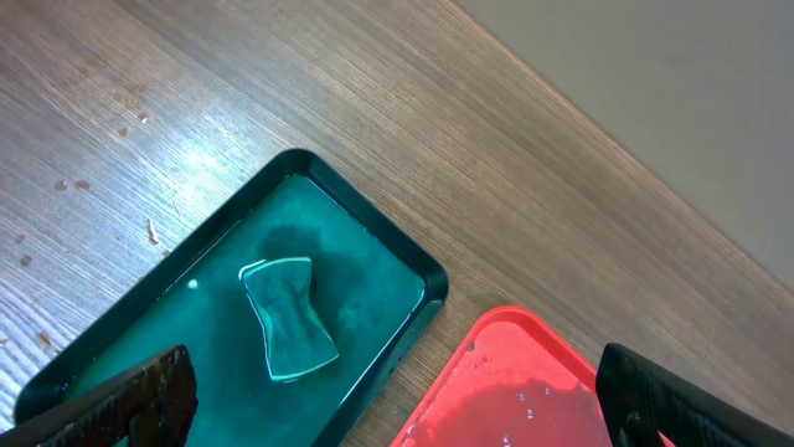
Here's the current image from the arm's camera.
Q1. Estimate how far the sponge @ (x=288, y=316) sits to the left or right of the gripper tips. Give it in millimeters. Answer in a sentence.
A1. The lateral offset of the sponge @ (x=288, y=316) from the gripper fingertips is 84 mm to the left.

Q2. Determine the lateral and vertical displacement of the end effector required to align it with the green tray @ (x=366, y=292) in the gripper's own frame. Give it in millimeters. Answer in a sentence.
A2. The sideways and vertical offset from the gripper's axis to the green tray @ (x=366, y=292) is 28 mm to the left and 141 mm down.

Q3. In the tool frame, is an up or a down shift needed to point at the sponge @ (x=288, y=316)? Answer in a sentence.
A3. In the gripper's own frame, the vertical direction toward the sponge @ (x=288, y=316) is down.

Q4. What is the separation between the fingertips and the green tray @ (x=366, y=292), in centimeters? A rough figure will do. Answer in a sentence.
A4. The distance separating the green tray @ (x=366, y=292) from the fingertips is 27 cm.

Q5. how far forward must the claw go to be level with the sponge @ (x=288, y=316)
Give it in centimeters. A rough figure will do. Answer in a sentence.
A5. Along the gripper's pointing direction, the sponge @ (x=288, y=316) lies ahead of the fingertips by 18 cm.

